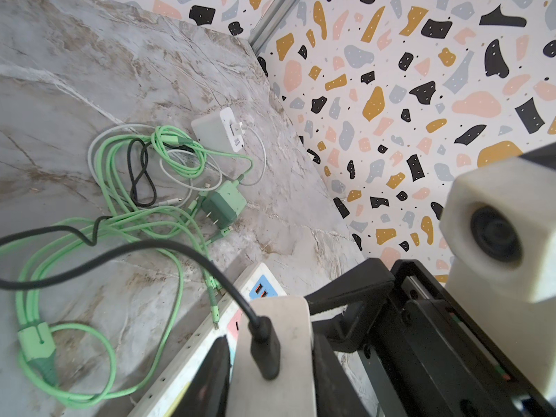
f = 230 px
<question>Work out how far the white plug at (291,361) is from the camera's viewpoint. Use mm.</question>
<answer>I'd say 89 millimetres.</answer>
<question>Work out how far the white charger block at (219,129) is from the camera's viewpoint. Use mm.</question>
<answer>I'd say 294 millimetres.</answer>
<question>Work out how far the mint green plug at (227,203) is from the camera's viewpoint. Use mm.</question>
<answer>I'd say 290 millimetres.</answer>
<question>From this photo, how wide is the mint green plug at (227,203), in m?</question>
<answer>Around 0.049 metres, I'd say.</answer>
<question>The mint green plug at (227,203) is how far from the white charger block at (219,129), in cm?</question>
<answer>8.8 centimetres</answer>
